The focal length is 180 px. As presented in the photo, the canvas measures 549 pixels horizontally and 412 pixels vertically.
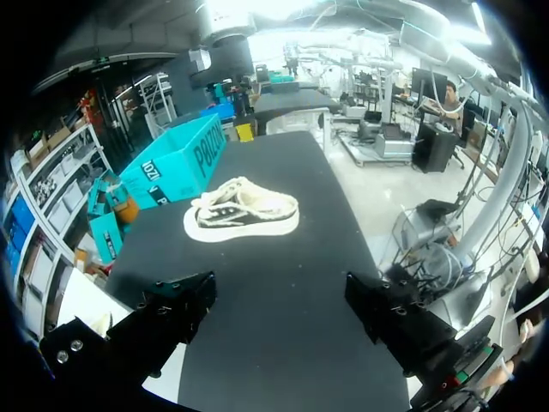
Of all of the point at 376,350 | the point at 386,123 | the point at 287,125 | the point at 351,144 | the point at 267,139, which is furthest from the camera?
the point at 287,125

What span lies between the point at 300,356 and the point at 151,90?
15.034 feet

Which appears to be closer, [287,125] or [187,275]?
[187,275]

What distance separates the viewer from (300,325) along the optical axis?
9.36 inches

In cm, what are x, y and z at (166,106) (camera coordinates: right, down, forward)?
(-234.0, -216.9, 274.6)

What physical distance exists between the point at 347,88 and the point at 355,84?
24.2 cm

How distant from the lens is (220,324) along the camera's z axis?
0.25m

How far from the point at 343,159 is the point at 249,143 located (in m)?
1.49

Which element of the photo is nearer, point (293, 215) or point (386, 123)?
point (293, 215)

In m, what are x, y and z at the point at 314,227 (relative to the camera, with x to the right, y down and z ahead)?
(0.071, 0.034, 0.370)

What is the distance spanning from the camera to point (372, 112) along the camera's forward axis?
1860 millimetres

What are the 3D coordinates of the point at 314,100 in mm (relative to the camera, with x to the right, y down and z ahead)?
(290, -932, 1305)

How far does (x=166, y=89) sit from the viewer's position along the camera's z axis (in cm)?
263.9

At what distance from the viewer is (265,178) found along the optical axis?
0.52 metres

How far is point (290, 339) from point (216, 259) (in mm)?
211

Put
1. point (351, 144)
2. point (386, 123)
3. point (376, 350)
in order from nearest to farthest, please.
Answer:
1. point (376, 350)
2. point (386, 123)
3. point (351, 144)

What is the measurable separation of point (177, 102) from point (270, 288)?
1956mm

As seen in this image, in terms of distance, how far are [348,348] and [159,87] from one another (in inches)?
172.21

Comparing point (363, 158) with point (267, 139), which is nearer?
point (267, 139)

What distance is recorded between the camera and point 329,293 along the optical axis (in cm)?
26.9

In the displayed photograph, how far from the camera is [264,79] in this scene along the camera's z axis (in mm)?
4160

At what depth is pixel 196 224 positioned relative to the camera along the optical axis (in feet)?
1.18

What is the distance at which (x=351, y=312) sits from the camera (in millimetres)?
239
